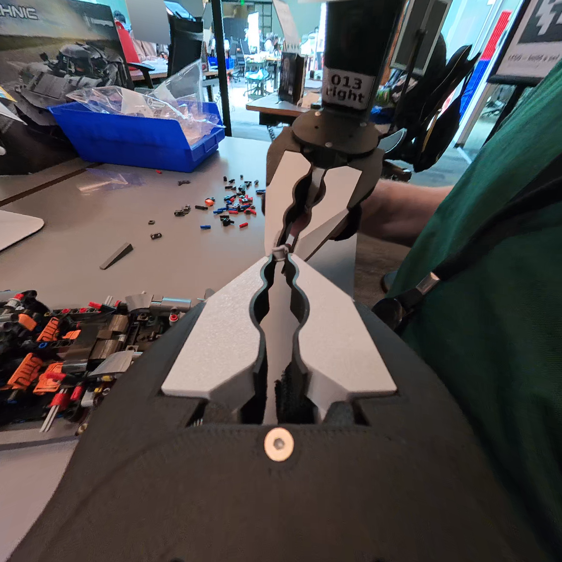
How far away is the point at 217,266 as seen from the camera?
31.3cm

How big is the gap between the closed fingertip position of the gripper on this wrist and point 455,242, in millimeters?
131

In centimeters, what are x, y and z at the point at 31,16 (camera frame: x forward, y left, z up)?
(43.7, 46.2, 49.0)

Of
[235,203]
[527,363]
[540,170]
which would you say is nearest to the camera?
[527,363]

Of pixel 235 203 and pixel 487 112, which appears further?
pixel 487 112

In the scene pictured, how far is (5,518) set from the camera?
0.465ft

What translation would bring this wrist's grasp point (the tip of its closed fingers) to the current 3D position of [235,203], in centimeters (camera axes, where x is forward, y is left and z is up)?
(27.1, 8.2, 12.3)

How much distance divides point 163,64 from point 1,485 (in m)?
3.249

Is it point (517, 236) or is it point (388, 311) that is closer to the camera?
point (517, 236)

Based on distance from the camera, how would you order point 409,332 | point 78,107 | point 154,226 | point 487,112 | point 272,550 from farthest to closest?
point 487,112
point 78,107
point 154,226
point 409,332
point 272,550

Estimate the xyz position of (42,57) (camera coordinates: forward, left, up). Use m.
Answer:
(0.464, 0.469, 0.439)

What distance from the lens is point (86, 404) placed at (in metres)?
0.171

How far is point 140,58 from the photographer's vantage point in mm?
2211

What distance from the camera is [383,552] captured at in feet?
0.121

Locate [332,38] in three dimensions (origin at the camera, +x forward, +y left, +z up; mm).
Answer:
(155, -34, 159)

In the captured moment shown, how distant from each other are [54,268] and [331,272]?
352mm

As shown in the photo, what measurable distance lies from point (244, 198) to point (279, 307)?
10.56 inches

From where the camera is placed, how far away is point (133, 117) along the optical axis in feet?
1.497

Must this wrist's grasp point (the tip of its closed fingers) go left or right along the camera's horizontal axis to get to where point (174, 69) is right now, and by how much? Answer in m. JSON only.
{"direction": "left", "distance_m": 0.867}

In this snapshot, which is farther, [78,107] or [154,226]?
[78,107]

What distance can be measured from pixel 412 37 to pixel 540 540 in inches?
76.72

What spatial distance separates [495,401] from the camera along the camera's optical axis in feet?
0.376

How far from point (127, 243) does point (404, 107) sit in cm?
203.3

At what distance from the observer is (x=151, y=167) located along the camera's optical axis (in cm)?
53.4

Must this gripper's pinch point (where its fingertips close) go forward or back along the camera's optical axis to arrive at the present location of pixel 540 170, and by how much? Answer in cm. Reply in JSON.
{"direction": "back", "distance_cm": 2.1}

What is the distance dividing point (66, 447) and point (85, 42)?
801 millimetres

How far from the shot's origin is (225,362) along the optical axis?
0.232 ft
